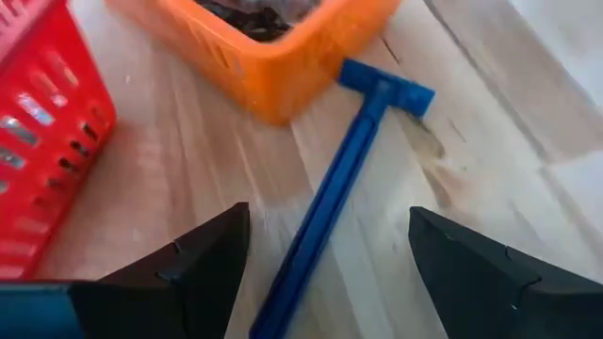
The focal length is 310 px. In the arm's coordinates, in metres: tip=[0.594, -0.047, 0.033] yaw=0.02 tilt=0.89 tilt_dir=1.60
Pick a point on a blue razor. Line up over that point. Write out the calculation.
Blue razor: pixel (344, 179)
Where the gripper would land: (331, 225)
Error right in the image: about 0.004 m
Error up in the image: about 0.013 m
Image right, in the arm's axes = (cos(yaw), sin(yaw)) = (cos(0.02), sin(0.02)) = (1.000, 0.020)
Image up, in the arm's axes = (-sin(yaw), cos(yaw)) = (-0.020, 1.000)
Move = error right * image right + error up * image up = 0.004 * (1.000, 0.020) + 0.013 * (-0.020, 1.000) = (0.004, 0.013) m
Target = tip + move = (0.594, -0.047) + (0.004, 0.013) = (0.598, -0.034) m
Distance to move = sqrt(0.004^2 + 0.013^2) = 0.014 m
Lined up before moving (within 0.02 m)? 0.014 < 0.02, so yes
